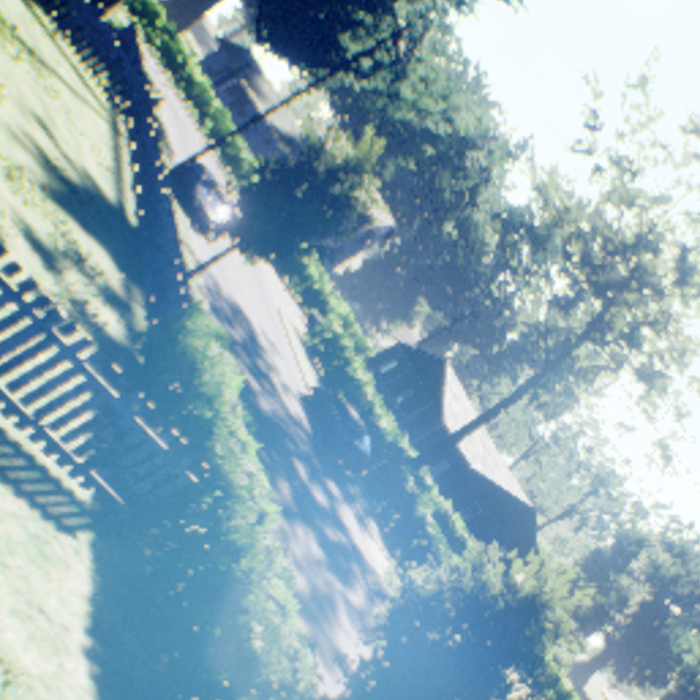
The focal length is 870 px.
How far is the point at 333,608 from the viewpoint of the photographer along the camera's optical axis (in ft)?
70.8

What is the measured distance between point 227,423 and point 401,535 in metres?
22.1

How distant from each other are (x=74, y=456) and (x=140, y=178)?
2039cm

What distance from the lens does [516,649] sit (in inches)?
503

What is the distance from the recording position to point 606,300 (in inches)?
1593

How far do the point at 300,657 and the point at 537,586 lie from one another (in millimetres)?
3628

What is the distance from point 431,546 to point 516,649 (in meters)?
22.9

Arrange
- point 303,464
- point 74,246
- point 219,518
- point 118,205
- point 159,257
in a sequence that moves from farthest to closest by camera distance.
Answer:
point 303,464
point 118,205
point 159,257
point 74,246
point 219,518

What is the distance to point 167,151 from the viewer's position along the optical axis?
147 feet

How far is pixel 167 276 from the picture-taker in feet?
78.1

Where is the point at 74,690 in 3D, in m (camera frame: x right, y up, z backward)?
(-2.96, -3.78, -9.65)

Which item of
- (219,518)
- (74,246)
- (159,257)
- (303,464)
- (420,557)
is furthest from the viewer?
(420,557)

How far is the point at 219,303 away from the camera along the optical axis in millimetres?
33399

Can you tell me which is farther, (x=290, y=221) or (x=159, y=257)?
(x=290, y=221)

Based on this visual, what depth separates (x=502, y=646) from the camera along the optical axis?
40.2 feet

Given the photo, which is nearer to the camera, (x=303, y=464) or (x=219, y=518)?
(x=219, y=518)

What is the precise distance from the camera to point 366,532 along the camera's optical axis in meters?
32.7

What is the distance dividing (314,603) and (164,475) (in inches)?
336

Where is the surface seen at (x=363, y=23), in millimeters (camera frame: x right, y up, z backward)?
(1276, 16767, -50746)

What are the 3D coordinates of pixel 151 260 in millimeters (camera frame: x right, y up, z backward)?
(-5043, 2108, -25266)

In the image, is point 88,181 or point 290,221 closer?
point 88,181

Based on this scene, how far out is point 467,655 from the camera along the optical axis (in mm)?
12930

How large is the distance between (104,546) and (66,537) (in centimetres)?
90
